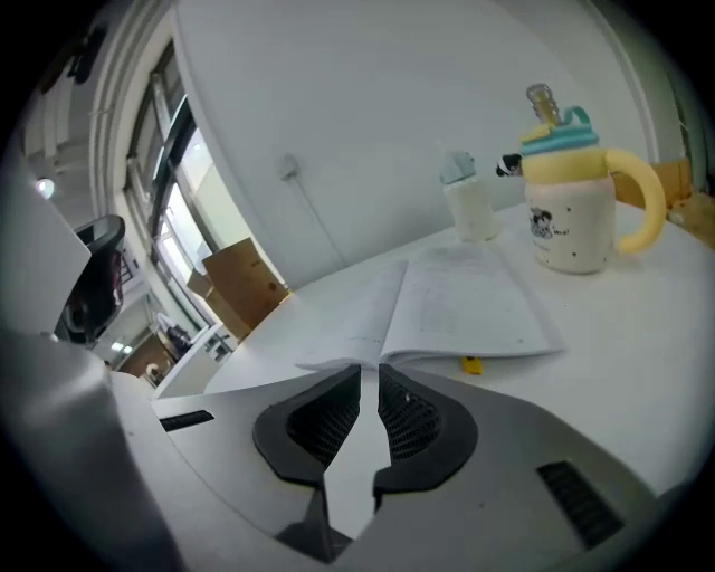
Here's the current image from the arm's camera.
Query: i need the depth for the surface at (288, 180)
Result: 62.2 centimeters
Query: The surface at (270, 372) vs the surface at (381, 148): is the first one farther from the camera? Yes or no?
Result: No
Query: depth of the surface at (447, 215)
Result: 55.2 centimeters
Query: how much further back is the surface at (340, 232) compared to the surface at (250, 350)
Result: 23.2 centimeters
Query: How far from the camera would you say the surface at (503, 353) is?
Result: 10.9 centimeters
Query: I'd like to know the distance between the surface at (250, 350) and the surface at (270, 372).
Result: 23.2 centimeters
Query: How much distance lies between the surface at (340, 232) and the surface at (447, 215), point to point?
Result: 42.8 centimeters
Query: need distance the surface at (503, 353) to the surface at (381, 148)
Result: 65.9 centimeters
